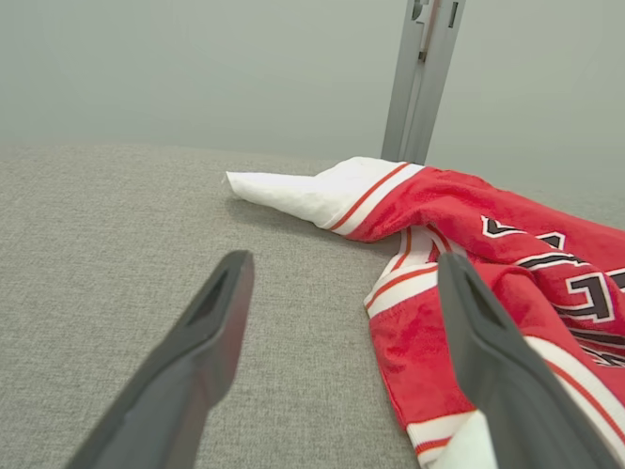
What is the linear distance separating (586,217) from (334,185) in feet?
0.797

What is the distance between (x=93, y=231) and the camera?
30.6cm

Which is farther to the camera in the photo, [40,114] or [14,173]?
[40,114]

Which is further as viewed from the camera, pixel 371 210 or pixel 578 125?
pixel 578 125

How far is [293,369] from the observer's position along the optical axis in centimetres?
22.4

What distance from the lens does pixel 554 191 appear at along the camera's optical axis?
17.50 inches

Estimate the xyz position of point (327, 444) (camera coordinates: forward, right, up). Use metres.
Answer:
(0.196, 0.007, -0.090)

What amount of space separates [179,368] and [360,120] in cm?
71.3

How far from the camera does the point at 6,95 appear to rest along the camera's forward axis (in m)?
0.719

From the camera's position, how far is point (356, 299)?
0.269 metres

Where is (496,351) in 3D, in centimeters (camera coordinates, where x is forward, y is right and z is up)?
(7.6, 3.1, -2.0)

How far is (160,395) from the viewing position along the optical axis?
69 mm

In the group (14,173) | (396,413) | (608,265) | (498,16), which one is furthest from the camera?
(498,16)

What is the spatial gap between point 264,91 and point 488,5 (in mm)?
350

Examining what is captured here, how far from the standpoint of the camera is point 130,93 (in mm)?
722

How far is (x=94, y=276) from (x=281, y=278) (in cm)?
10.8

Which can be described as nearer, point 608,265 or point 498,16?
point 608,265

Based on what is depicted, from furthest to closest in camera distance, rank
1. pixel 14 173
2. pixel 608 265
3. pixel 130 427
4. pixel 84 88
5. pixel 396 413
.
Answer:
pixel 84 88 > pixel 14 173 > pixel 608 265 > pixel 396 413 > pixel 130 427

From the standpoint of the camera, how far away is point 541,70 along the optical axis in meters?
0.691

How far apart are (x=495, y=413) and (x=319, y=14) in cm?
68.6

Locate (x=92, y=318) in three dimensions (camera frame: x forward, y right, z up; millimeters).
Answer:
(243, -115, -44)

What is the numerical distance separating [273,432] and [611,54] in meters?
0.761

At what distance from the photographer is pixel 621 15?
0.647 meters
